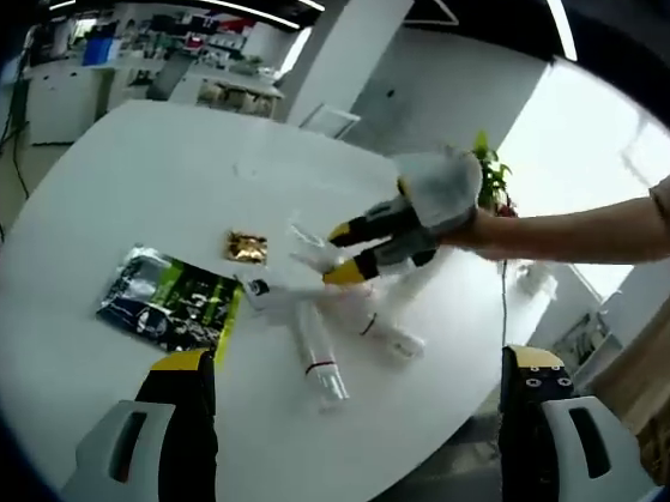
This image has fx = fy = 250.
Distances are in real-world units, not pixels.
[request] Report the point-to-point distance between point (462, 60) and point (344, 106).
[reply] I get 1535 mm.
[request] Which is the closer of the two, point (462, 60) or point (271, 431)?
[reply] Point (271, 431), by the look of it.
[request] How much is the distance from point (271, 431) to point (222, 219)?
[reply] About 305 mm.
